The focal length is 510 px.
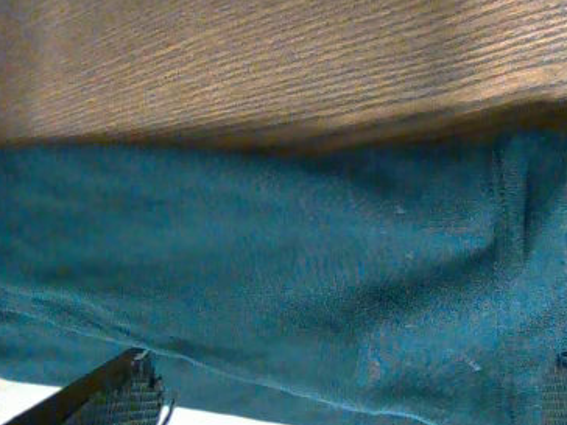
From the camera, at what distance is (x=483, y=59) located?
0.472 feet

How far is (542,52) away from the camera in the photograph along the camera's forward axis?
0.441 feet

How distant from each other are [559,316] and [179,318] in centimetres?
17.1

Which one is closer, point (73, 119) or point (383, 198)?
point (383, 198)

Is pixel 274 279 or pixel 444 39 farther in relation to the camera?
pixel 274 279

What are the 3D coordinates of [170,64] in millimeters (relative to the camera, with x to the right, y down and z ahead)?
(-45, -60, 209)

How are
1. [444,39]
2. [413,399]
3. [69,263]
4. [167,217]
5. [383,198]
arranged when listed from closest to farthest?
[444,39] → [383,198] → [413,399] → [167,217] → [69,263]

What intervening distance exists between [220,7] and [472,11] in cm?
9.2

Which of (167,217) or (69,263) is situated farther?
(69,263)

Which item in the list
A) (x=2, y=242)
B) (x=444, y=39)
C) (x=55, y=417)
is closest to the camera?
(x=55, y=417)

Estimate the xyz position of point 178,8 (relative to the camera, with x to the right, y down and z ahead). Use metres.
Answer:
(-0.040, -0.078, 0.197)

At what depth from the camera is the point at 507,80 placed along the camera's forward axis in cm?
14.2

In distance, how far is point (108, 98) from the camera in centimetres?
23.6

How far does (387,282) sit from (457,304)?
0.087 feet

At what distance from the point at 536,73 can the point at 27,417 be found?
142mm

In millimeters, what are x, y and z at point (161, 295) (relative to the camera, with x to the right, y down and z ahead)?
(-58, 40, 257)

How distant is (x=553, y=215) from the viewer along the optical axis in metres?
0.142

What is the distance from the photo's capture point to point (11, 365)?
1.219ft

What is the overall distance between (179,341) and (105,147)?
0.327ft

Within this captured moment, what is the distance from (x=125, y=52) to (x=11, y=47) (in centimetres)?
7.6

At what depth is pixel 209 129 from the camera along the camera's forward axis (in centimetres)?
21.2

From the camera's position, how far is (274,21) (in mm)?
177

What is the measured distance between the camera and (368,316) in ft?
0.635
